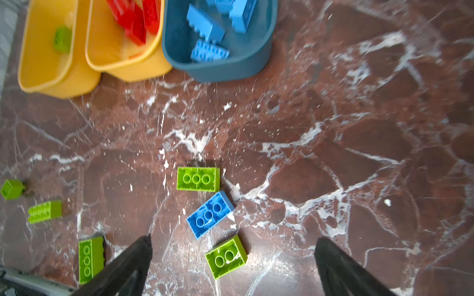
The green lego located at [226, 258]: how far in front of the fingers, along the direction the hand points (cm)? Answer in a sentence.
Measured along the approach axis, the fingertips are short of the green lego located at [226, 258] by 7.5 centimetres.
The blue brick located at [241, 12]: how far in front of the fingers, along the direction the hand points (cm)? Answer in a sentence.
Measured along the approach axis, the fingertips are short of the blue brick located at [241, 12] by 24.8 centimetres.
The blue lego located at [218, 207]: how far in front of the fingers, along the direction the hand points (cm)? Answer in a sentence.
Measured along the approach axis, the fingertips are short of the blue lego located at [218, 207] by 12.0 centimetres.
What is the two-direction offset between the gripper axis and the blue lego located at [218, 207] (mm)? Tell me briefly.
You'd move 16 millimetres left and 92 millimetres down.
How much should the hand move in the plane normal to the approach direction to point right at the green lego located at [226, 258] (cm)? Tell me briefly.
It's 0.4 centimetres left and 13.3 centimetres down.
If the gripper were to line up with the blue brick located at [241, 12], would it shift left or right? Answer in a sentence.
Relative to the end effector, the blue brick located at [241, 12] falls on the right.
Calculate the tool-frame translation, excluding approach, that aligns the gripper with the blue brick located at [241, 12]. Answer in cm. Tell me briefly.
Move the gripper 1.9 centimetres right and 14.6 centimetres up.
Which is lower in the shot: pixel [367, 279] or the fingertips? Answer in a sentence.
In the shot, pixel [367, 279] appears lower than the fingertips.
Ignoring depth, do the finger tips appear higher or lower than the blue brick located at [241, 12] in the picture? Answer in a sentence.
The finger tips are lower in the picture.
